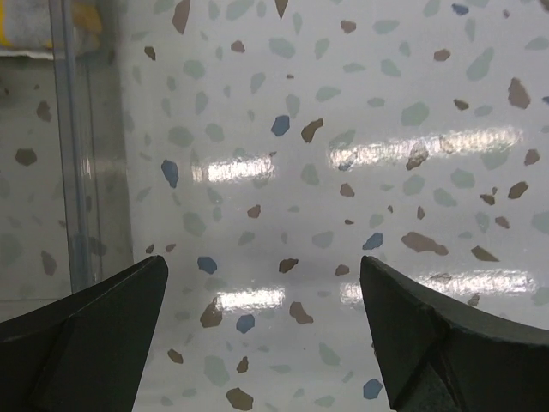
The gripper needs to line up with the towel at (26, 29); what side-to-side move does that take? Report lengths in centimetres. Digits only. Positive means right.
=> -15.9
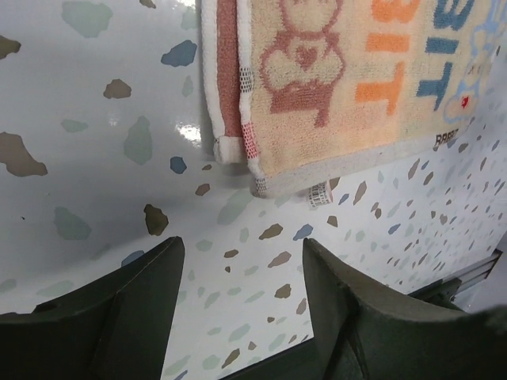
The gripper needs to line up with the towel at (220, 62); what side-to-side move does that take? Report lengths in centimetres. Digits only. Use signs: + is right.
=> -0.8
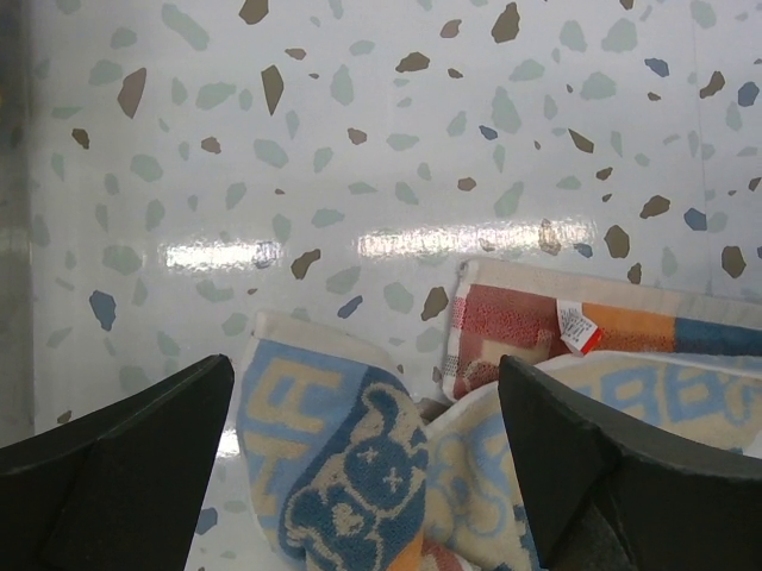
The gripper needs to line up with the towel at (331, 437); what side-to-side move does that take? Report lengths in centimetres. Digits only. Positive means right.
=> -2.0
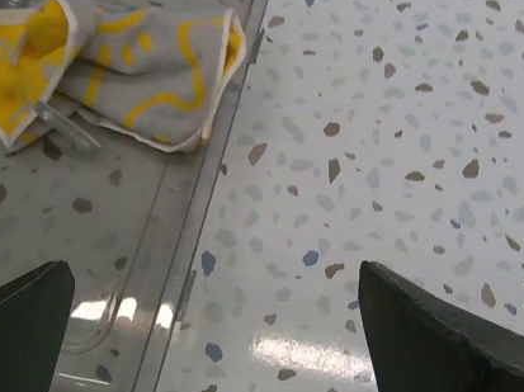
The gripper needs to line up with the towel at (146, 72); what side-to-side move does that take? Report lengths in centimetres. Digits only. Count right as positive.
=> -7.0
